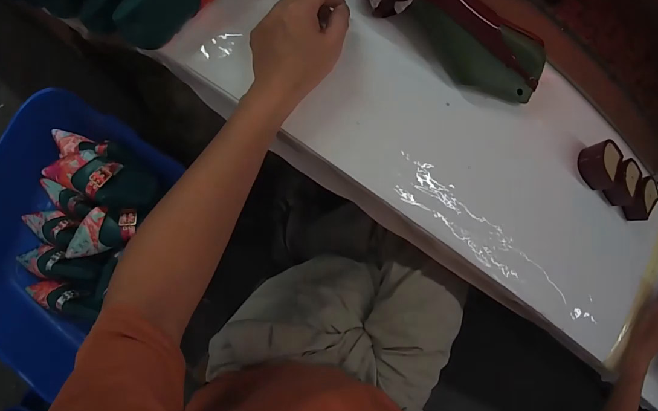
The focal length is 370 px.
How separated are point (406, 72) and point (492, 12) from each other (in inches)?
4.83

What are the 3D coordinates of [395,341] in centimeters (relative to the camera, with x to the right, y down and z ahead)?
(9.2, 18.3, 47.5)

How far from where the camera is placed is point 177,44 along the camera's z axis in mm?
361

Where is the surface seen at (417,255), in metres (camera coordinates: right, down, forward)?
(0.115, 0.065, 0.472)

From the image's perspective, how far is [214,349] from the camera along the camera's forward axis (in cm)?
50.6

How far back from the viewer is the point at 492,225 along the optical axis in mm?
386

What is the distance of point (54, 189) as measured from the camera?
2.282ft

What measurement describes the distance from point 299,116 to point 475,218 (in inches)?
8.58

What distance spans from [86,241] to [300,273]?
0.42 metres

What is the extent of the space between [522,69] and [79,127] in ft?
2.71

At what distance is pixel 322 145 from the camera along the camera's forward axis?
37.2 cm

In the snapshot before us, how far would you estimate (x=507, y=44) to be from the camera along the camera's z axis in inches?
13.54

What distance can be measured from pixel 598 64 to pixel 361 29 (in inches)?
14.03

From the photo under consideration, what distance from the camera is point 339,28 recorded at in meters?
0.33

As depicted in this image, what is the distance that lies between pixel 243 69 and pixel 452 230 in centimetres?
27.7

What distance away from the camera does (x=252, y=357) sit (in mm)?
455

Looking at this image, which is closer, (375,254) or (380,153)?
(380,153)

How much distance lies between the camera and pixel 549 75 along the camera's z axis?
0.40 metres

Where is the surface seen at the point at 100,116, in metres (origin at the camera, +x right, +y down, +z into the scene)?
(-0.483, -0.188, 0.668)
